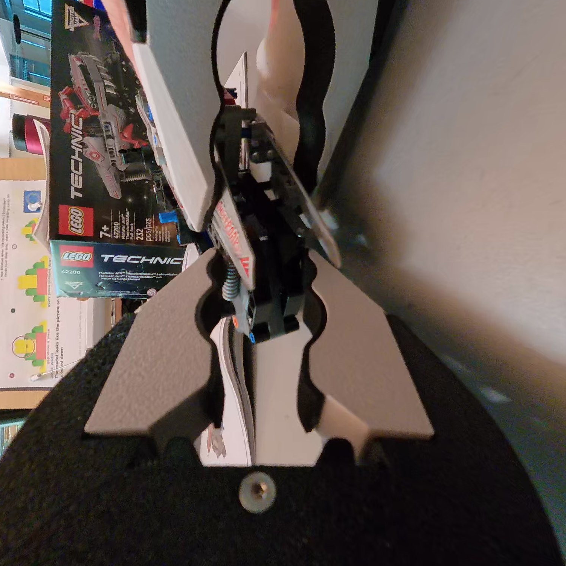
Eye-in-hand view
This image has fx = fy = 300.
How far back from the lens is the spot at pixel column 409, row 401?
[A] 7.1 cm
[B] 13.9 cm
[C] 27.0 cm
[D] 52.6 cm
A
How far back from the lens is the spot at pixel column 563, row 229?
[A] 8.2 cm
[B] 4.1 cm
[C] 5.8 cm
A
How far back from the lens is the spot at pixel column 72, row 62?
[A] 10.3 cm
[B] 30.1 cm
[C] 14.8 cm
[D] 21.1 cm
B
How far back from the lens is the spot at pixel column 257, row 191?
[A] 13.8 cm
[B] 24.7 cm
A
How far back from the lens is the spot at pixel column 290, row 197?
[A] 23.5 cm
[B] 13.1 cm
B
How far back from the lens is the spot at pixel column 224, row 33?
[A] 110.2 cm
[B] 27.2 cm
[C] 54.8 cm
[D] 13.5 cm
B
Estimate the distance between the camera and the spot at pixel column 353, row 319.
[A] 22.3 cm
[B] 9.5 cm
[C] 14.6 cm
B
